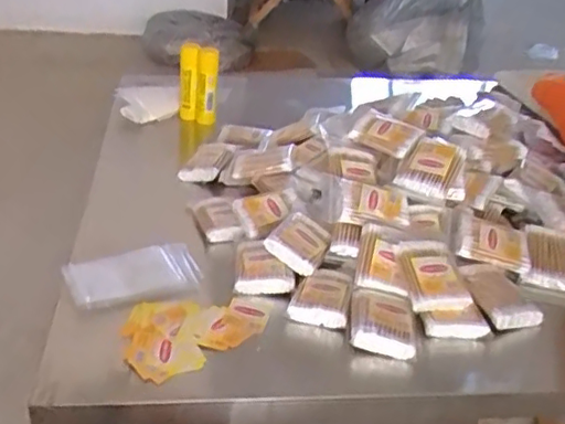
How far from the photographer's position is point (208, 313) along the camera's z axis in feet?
2.003

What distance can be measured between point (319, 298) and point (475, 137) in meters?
0.317

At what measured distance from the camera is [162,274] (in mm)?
656

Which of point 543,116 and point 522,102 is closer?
point 543,116

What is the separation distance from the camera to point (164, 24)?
8.768 feet

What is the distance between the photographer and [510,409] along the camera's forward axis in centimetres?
56.0

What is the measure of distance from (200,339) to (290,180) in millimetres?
272

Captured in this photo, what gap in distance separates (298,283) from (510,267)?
0.714ft

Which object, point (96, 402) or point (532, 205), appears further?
point (532, 205)

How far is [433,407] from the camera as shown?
0.565 meters

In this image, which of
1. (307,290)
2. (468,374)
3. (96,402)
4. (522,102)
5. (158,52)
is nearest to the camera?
(96,402)

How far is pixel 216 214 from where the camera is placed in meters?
0.751

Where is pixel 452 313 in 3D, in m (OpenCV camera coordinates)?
(0.155, 0.092, 0.618)

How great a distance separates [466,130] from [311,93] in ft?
1.266

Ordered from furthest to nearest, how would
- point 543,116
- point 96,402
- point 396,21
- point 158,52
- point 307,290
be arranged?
point 158,52
point 396,21
point 543,116
point 307,290
point 96,402

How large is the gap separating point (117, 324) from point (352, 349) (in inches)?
8.27

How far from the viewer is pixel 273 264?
66.7 centimetres

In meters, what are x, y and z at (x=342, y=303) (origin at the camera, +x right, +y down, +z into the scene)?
(0.056, 0.085, 0.625)

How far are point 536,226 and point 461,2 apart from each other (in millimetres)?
1690

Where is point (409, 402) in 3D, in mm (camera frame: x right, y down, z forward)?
(104, 156, 552)

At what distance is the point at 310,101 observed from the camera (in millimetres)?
1136

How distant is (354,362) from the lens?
0.590 m

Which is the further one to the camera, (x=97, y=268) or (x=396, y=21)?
(x=396, y=21)
